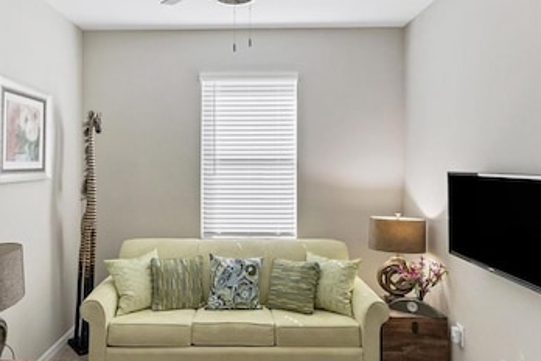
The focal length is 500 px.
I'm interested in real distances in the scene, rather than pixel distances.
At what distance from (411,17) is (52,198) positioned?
3231mm

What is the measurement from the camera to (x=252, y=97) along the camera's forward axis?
175 inches

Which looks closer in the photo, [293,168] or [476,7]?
[476,7]

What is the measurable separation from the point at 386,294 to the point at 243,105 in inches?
78.9

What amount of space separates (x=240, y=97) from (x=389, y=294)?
2.05 m

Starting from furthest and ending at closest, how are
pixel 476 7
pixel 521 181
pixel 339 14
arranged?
pixel 339 14
pixel 476 7
pixel 521 181

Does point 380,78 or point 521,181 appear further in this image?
point 380,78

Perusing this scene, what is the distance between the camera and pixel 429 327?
3597mm

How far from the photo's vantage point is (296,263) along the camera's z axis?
392 centimetres

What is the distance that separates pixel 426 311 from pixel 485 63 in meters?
1.77

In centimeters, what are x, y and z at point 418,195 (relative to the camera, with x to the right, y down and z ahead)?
(117, 11, 413)

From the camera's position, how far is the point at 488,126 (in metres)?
2.97

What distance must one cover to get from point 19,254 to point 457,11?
302 centimetres

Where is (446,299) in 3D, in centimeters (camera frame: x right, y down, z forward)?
(124, 84, 372)

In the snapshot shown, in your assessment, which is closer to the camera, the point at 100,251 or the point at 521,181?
the point at 521,181

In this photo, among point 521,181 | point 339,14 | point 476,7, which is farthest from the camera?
point 339,14

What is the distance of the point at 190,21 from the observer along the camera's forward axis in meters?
4.12

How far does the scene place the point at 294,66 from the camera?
447 cm

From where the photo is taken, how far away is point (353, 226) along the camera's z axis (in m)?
4.50

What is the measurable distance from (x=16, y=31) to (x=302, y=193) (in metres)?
2.61

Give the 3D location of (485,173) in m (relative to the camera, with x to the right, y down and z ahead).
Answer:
(1.17, -0.04, 2.86)

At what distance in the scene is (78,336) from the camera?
398 cm

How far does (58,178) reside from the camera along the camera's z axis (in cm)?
392
